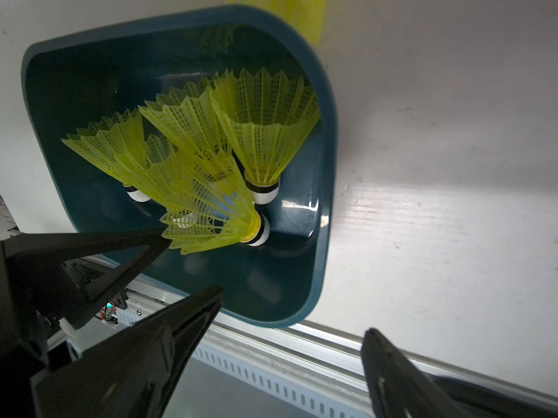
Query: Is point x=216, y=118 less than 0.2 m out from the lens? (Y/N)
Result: Y
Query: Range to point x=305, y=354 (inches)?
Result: 10 in
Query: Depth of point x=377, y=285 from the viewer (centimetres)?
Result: 19 cm
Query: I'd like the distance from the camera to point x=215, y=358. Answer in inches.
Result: 13 in
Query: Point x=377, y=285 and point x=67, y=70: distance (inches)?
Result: 11 in
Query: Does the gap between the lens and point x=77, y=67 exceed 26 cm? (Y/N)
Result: N
